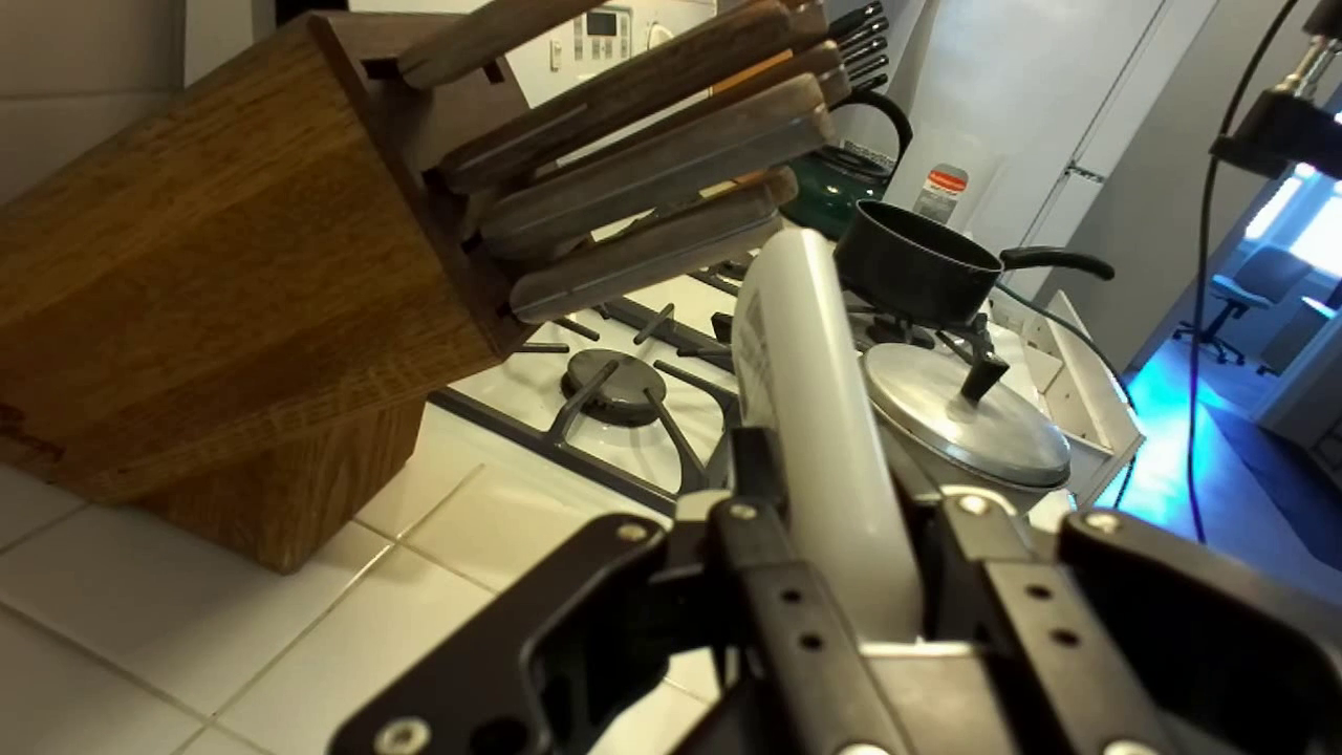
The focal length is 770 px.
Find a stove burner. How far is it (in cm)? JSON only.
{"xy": [612, 386], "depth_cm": 58.3}
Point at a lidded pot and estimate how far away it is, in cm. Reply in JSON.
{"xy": [965, 421], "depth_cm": 51.3}
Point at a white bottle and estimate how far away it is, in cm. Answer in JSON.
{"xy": [813, 388], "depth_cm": 15.8}
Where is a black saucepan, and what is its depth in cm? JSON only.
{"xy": [924, 261], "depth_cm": 83.1}
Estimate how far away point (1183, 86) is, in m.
1.785
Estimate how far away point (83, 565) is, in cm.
31.4
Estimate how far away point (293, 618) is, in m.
0.325
